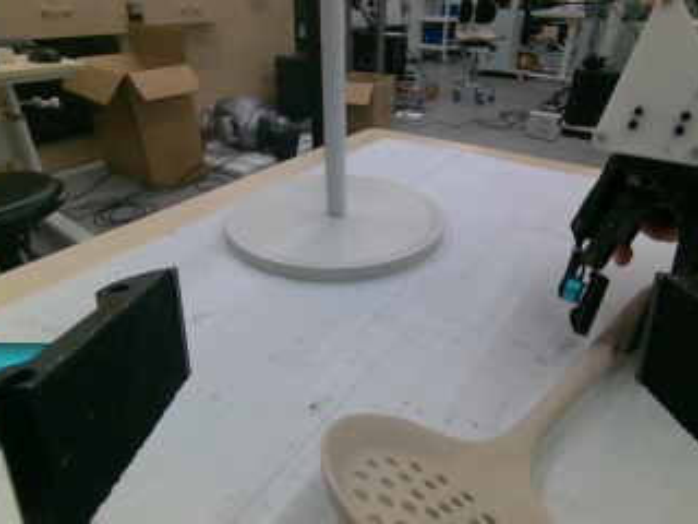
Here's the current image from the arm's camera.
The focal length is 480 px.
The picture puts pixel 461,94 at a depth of 149.2 inches.
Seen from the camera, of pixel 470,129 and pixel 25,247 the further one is pixel 470,129.
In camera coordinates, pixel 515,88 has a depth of 165.9 inches.
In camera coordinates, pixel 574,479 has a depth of 8.9 inches.
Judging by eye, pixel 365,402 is 10.6 inches from the camera.
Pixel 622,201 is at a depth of 11.2 inches.
